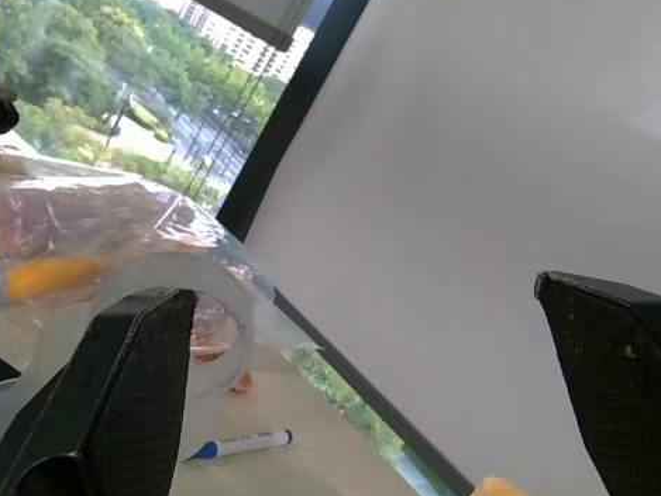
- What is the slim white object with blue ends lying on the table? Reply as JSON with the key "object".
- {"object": "marker pen"}
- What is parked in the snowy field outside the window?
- There is no snowy field outside; the view shows green trees, a road and buildings.
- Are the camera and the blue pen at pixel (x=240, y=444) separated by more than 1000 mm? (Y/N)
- N
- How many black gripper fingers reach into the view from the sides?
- Two fingers
